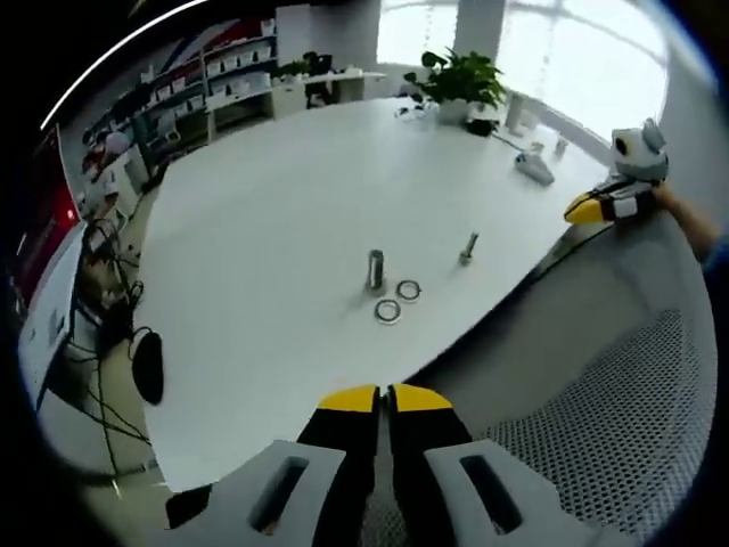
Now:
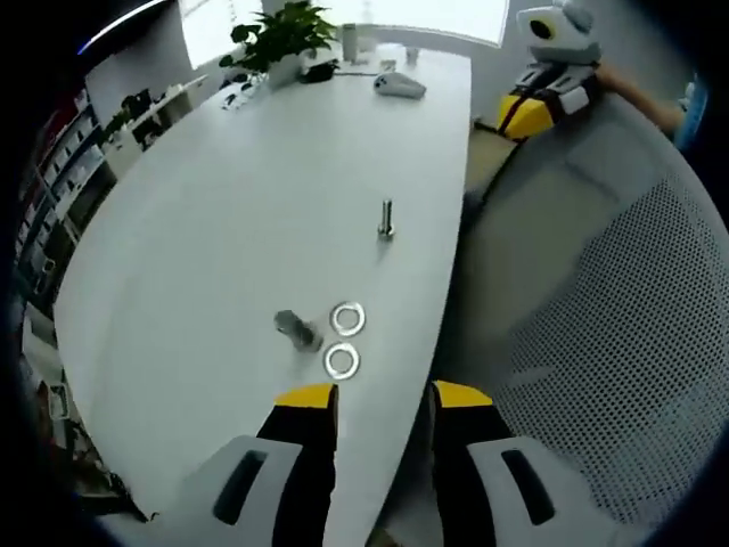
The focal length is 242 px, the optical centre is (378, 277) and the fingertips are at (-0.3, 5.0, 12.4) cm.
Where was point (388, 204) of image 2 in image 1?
[475, 236]
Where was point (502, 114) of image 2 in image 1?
[571, 206]
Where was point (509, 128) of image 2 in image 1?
[570, 215]
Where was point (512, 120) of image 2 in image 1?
[574, 210]
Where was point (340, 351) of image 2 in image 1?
[391, 306]
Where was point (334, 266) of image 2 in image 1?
[420, 258]
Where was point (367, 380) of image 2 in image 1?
[397, 332]
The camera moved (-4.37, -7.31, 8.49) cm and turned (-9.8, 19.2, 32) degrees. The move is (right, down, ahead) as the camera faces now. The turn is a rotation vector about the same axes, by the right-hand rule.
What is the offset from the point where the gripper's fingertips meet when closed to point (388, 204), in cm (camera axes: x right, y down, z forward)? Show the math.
In image 1: (475, 236)
Lens distortion: too large to triangulate
Depth by eye ≈ 24.3 cm
Right of the camera ≈ 1.1 cm
Down from the camera ≈ -7.6 cm
From the fingertips = (right, down, depth) - fingertips = (1.1, -7.6, 24.3) - (-0.3, 5.0, 12.4) = (1.4, -12.6, 11.9) cm
Between the fingers? no
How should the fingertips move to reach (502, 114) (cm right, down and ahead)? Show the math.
In image 1: (571, 206)
Lens distortion: too large to triangulate
Depth by eye ≈ 16.2 cm
Right of the camera ≈ 11.4 cm
Down from the camera ≈ -15.0 cm
From the fingertips = (right, down, depth) - fingertips = (11.4, -15.0, 16.2) - (-0.3, 5.0, 12.4) = (11.7, -20.0, 3.8) cm
Between the fingers? no
